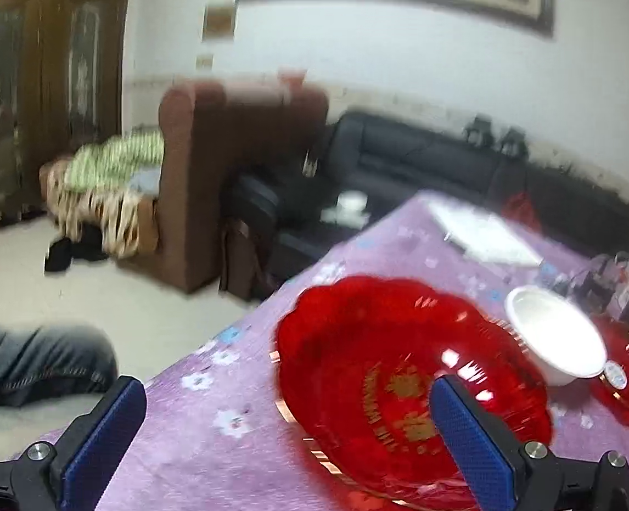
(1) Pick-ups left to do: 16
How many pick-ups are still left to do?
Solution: 16 pick-ups
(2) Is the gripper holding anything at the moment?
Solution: No, its jaws are open with nothing gripped between them.
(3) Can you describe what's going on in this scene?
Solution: An open gripper with blue pads reaches over a table covered in a purple floral cloth, where a shiny red scalloped dish and a white bowl sit. Behind the table are a black sofa and a brown upholstered seat against a pale wall, with dark wooden doors at the far left. Someone's knee in jeans pokes in from the left side.
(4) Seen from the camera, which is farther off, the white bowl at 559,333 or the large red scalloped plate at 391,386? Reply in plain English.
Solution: The white bowl, by depth.
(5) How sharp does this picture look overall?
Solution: It is rather soft and blurry, especially in the background, with bright glints on the red dish.
